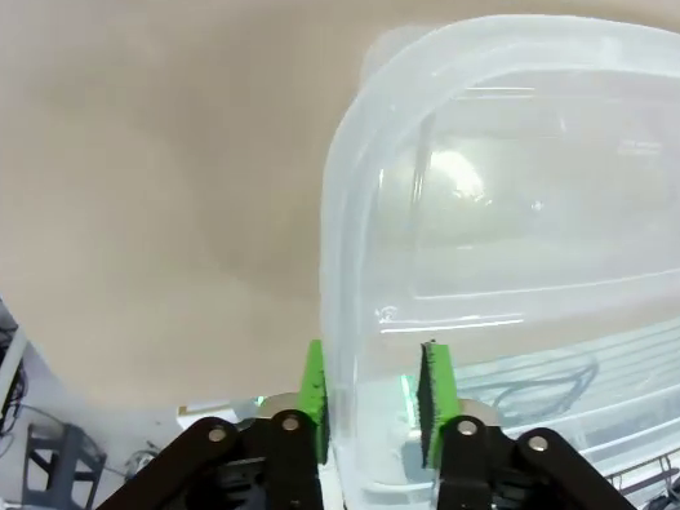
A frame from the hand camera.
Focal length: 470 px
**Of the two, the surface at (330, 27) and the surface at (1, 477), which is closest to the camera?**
surface at (330, 27)

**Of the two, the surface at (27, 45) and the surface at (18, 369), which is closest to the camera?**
surface at (27, 45)

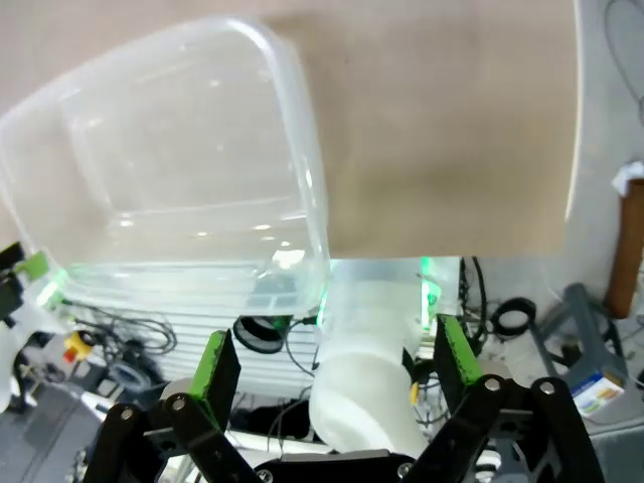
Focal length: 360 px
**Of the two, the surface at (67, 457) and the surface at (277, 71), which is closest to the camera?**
surface at (277, 71)

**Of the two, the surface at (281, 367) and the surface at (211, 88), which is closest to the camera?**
surface at (211, 88)

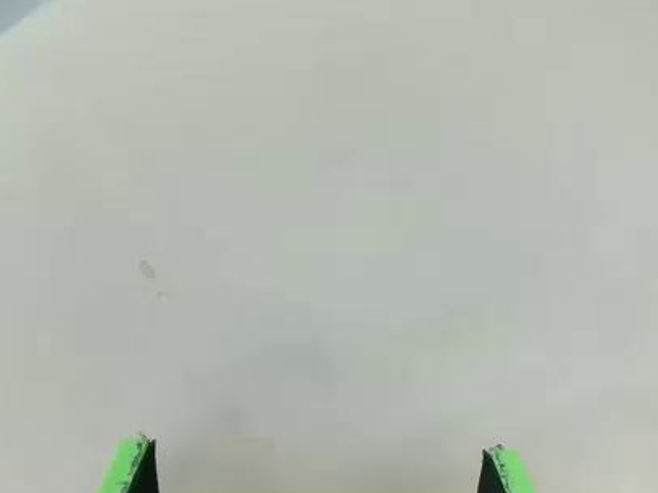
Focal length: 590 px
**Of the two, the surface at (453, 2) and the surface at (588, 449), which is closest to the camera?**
surface at (588, 449)

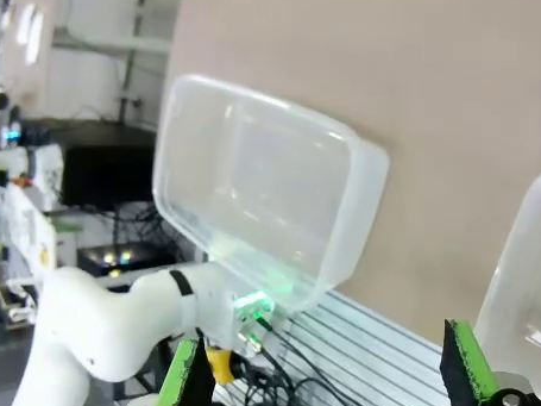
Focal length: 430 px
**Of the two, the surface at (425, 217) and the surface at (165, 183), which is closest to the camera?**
surface at (425, 217)

